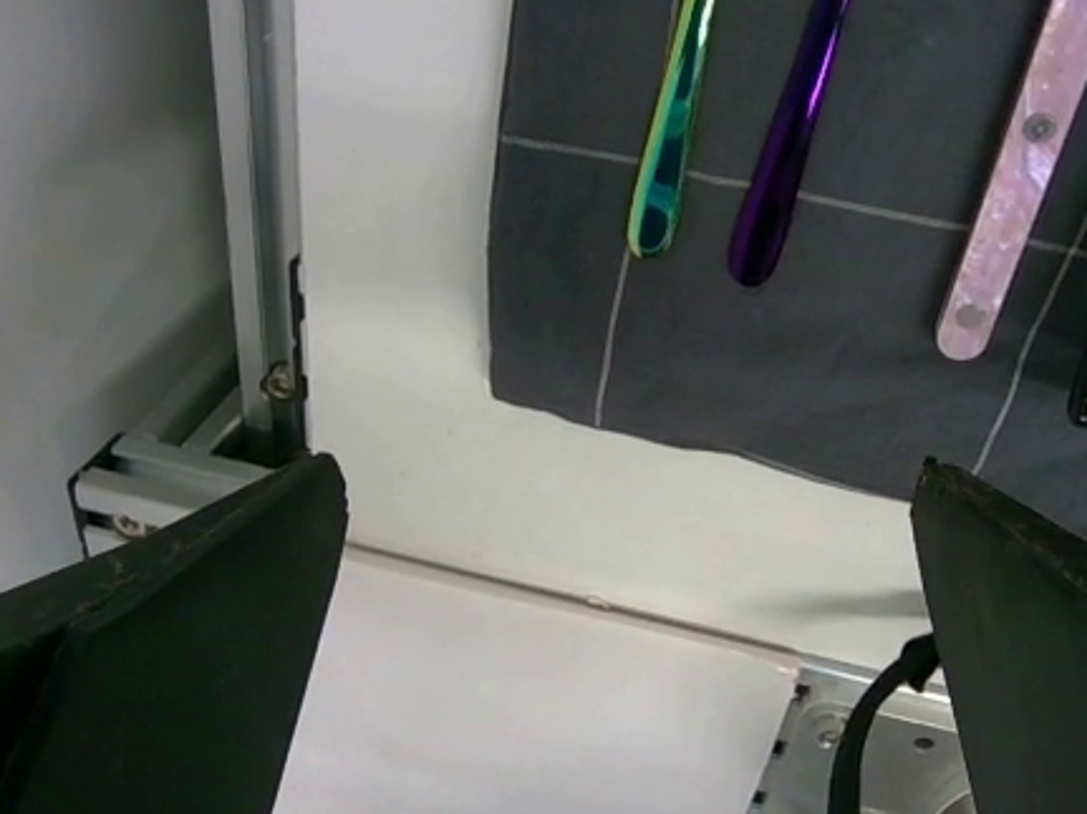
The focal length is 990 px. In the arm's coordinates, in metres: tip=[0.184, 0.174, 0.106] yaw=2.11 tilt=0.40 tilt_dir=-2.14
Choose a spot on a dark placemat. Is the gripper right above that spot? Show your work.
Dark placemat: pixel (815, 374)
Spot straight below the gripper: (716, 235)
Offset right in the picture ~ 0.026 m
Offset up in the picture ~ -0.036 m
Picture right, in the arm's axes = (cos(yaw), sin(yaw)) = (cos(2.11), sin(2.11)) = (-0.513, 0.858)
Picture up, in the arm's axes = (-sin(yaw), cos(yaw)) = (-0.858, -0.513)
Move = offset right * picture right + offset up * picture up = 0.026 * (-0.513, 0.858) + (-0.036) * (-0.858, -0.513) = (0.018, 0.041) m
New position = tip + move = (0.184, 0.174) + (0.018, 0.041) = (0.202, 0.215) m
Length of the move = sqrt(0.018**2 + 0.041**2) = 0.045 m
Lined up (within 0.02 m)? 0.045 >= 0.02, so no
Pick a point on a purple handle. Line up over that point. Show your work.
Purple handle: pixel (775, 185)
Spot straight below the gripper: (716, 235)
Offset right in the picture ~ 0.014 m
Offset up in the picture ~ 0.013 m
Picture right, in the arm's axes = (cos(yaw), sin(yaw)) = (cos(2.11), sin(2.11)) = (-0.513, 0.858)
Picture up, in the arm's axes = (-sin(yaw), cos(yaw)) = (-0.858, -0.513)
Move = offset right * picture right + offset up * picture up = 0.014 * (-0.513, 0.858) + 0.013 * (-0.858, -0.513) = (-0.018, 0.005) m
New position = tip + move = (0.184, 0.174) + (-0.018, 0.005) = (0.166, 0.179) m
Length of the move = sqrt((-0.018)**2 + 0.005**2) = 0.019 m
Already lined up (within 0.02 m)? 0.019 < 0.02, so yes
